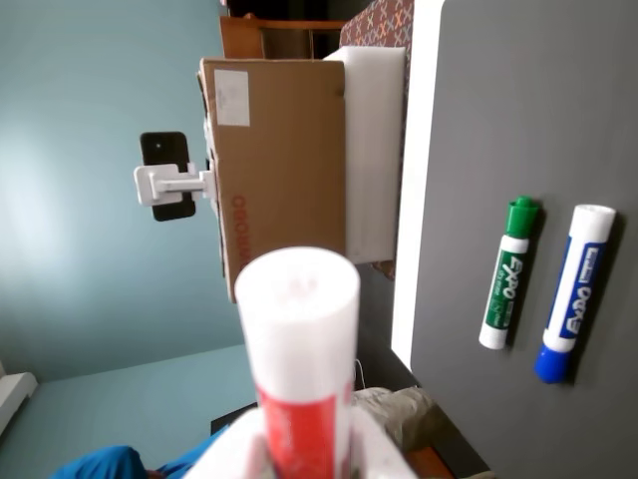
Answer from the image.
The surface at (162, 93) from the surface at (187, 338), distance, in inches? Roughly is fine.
73

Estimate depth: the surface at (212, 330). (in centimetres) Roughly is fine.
288

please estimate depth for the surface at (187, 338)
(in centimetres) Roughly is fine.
284

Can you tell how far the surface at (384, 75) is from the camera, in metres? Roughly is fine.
0.65

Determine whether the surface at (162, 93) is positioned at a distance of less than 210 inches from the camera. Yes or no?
Yes

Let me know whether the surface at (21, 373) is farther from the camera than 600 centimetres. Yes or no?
No

